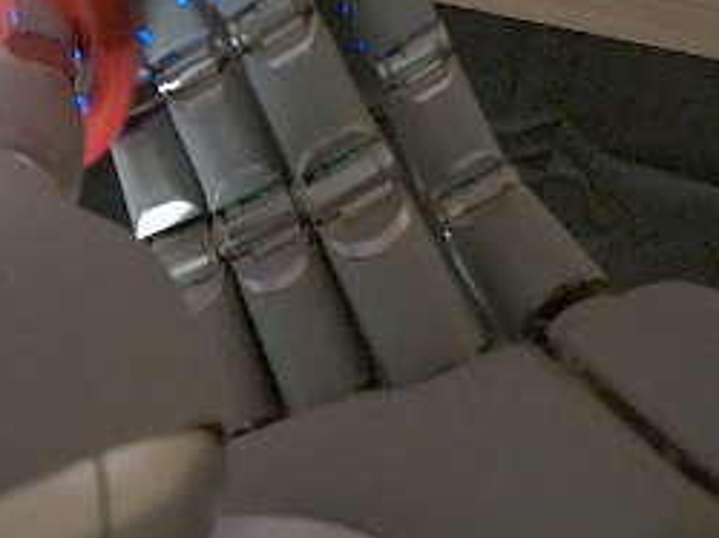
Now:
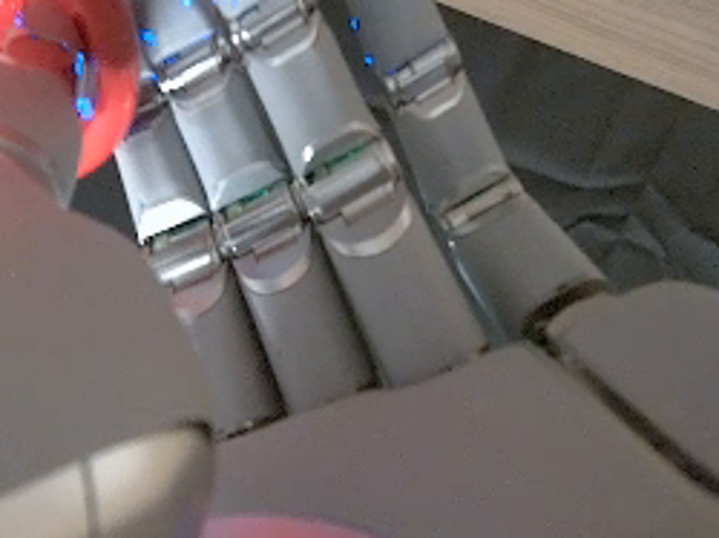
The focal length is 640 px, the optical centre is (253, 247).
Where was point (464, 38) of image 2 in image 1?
hidden
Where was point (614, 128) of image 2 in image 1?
[522, 72]
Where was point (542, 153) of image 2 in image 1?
hidden
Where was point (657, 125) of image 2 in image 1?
[561, 62]
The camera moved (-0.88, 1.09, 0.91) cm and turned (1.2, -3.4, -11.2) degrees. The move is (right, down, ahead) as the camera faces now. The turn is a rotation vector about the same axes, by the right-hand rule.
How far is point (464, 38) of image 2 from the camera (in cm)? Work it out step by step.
In image 1: hidden, so can't triangulate
Depth ≈ 45.7 cm
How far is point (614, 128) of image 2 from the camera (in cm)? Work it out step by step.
In image 1: (522, 72)
Lens distortion: small, but non-square pixels can throw off triangulation
Depth ≈ 41.2 cm
